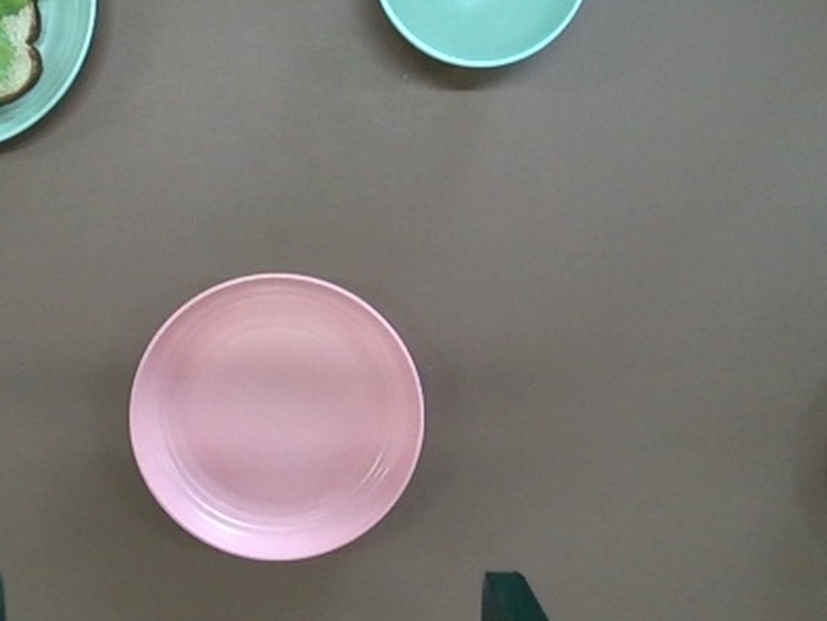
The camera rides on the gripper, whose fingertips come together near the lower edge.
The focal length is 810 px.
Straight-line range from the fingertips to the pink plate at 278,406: 40.0 centimetres.
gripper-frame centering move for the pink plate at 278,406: Left: 0.3 centimetres, down: 5.7 centimetres.
